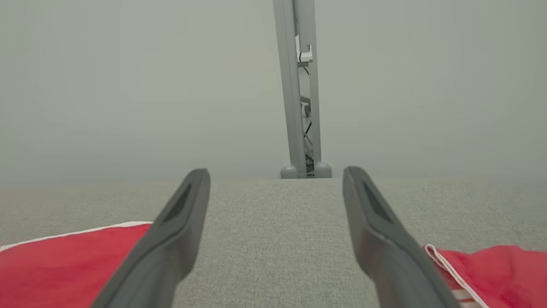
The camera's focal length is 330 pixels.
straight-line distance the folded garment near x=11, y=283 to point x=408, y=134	67.8cm
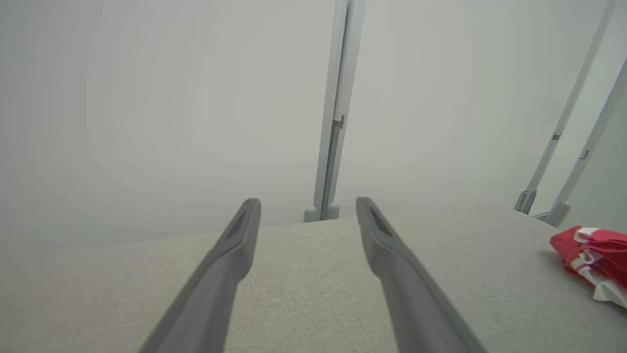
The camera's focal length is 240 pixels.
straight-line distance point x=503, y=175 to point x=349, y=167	71.3cm
